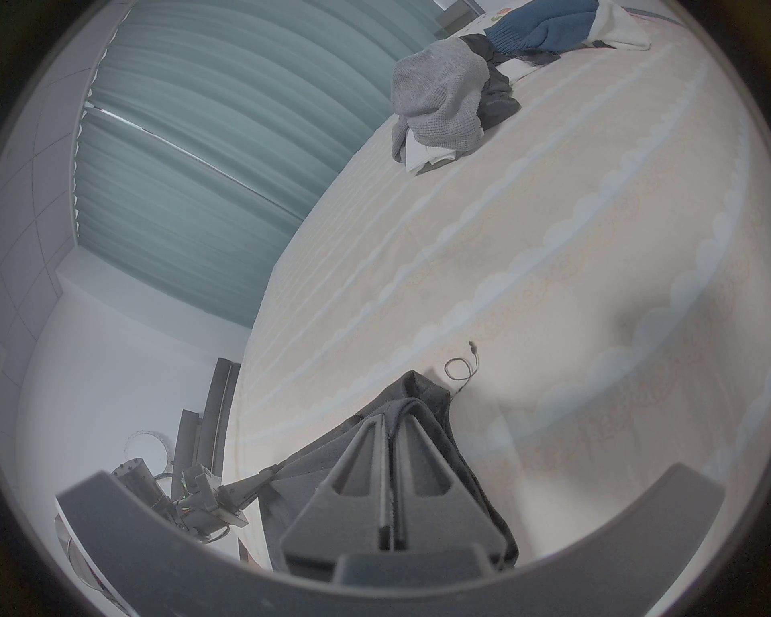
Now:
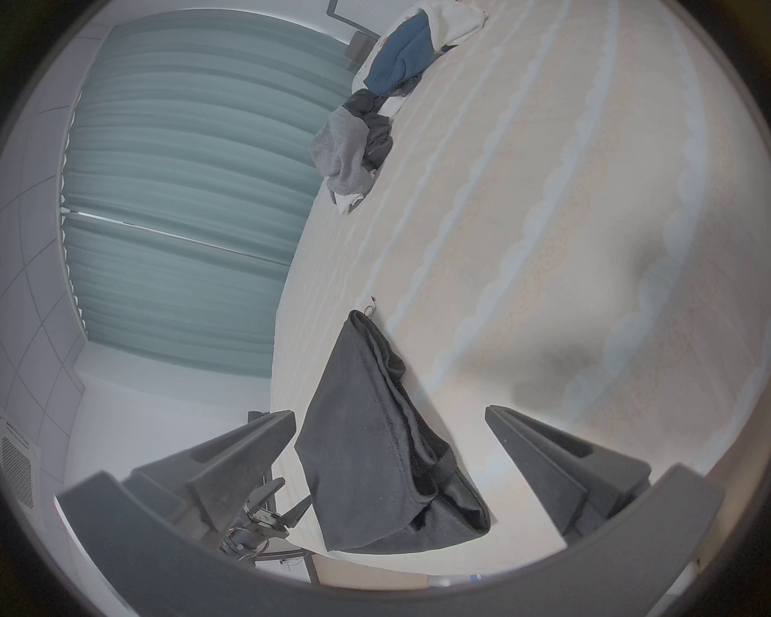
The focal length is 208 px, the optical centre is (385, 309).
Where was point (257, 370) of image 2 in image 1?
[241, 317]
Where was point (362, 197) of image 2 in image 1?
[453, 157]
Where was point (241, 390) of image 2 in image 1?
[218, 334]
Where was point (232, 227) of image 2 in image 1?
[254, 161]
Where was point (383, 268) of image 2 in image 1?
[514, 298]
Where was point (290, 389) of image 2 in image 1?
[267, 373]
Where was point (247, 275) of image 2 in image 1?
[256, 217]
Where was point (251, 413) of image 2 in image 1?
[220, 361]
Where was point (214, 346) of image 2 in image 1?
[202, 282]
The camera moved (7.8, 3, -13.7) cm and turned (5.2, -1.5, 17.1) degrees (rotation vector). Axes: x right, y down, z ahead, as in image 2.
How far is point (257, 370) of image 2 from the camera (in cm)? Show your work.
In image 1: (241, 317)
Lens distortion: too large to triangulate
Estimated depth ≈ 229.3 cm
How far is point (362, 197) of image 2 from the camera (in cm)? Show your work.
In image 1: (453, 157)
Lens distortion: too large to triangulate
Estimated depth ≈ 36.3 cm
